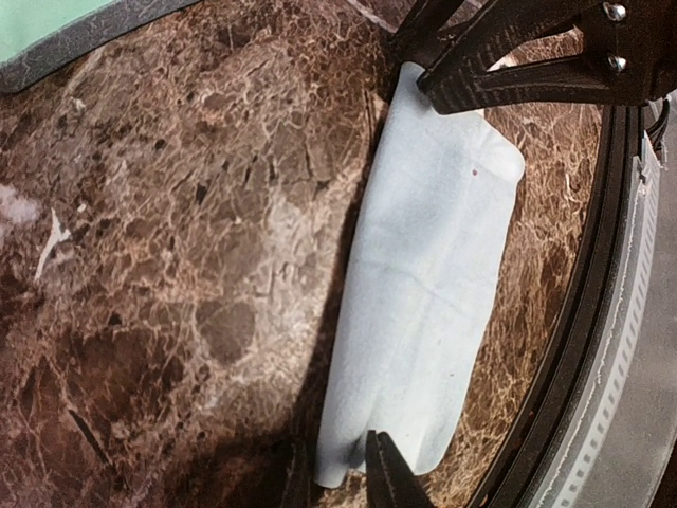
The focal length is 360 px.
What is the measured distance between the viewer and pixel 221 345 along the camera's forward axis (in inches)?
3.51

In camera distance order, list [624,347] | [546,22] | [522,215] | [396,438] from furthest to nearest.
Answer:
1. [624,347]
2. [522,215]
3. [396,438]
4. [546,22]

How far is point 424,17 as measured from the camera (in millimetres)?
98

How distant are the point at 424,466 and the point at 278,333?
72 millimetres

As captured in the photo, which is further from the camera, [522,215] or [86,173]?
[522,215]

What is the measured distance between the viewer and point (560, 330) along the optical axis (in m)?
0.154

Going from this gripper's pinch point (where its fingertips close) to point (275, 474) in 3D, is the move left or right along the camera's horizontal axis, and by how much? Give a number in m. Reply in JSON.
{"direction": "left", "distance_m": 0.018}

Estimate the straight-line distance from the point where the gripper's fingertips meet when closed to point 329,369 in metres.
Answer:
0.023

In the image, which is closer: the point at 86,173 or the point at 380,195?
the point at 86,173

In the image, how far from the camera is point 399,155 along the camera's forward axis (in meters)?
0.109

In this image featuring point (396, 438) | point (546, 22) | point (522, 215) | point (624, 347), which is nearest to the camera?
point (546, 22)

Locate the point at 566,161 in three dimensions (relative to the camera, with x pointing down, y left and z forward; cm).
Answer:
(-5.1, -12.9, 16.4)

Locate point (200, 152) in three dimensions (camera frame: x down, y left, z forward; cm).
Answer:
(-2.7, 3.4, 8.9)

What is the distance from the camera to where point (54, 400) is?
0.226ft

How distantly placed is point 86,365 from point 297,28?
11.6 cm

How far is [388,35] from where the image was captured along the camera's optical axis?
117 mm

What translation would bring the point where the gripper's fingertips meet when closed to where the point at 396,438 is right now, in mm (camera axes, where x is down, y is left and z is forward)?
(5, -19, 13)

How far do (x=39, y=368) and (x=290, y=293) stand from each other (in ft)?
0.234

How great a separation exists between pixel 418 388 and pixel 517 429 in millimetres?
74

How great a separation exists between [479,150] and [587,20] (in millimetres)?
66

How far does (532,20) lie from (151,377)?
0.134m

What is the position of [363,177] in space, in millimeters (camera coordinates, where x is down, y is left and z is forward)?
(-24, -10, 109)

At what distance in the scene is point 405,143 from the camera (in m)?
0.110

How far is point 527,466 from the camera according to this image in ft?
0.470

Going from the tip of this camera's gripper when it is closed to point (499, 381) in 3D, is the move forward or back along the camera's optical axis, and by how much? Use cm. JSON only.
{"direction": "forward", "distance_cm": 4.0}

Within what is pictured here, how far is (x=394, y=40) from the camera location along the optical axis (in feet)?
0.358
